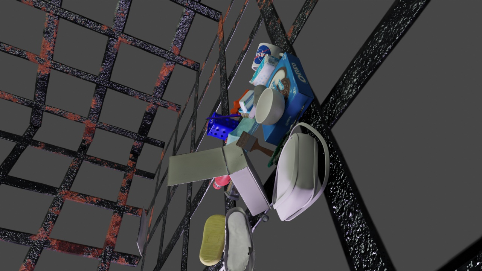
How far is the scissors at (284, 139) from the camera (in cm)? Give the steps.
Edge pixels: (302, 106), (270, 167)
Real size parallel to the image plane ≈ 18.7 cm
Apparent size = sqrt((302 - 270)^2 + (167 - 106)^2) = 69 px
Focal length ≈ 350 px
Distance = focal length * real size / apparent size = 350 * 18.7 / 69 = 94.9 cm
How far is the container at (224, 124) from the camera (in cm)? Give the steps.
Edge pixels: (207, 118), (236, 127)
Real size parallel to the image plane ≈ 13.3 cm
Apparent size = sqrt((236 - 207)^2 + (127 - 118)^2) = 30 px
Distance = focal length * real size / apparent size = 350 * 13.3 / 30 = 155.2 cm
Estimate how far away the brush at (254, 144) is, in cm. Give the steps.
Edge pixels: (239, 137), (272, 154)
Real size parallel to the image plane ≈ 10.6 cm
Apparent size = sqrt((272 - 239)^2 + (154 - 137)^2) = 37 px
Distance = focal length * real size / apparent size = 350 * 10.6 / 37 = 100.3 cm
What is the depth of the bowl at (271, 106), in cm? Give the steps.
Edge pixels: (269, 87), (269, 125)
Real size parallel to the image plane ≈ 10.5 cm
Apparent size = 125 - 87 = 38 px
Distance = focal length * real size / apparent size = 350 * 10.5 / 38 = 96.7 cm
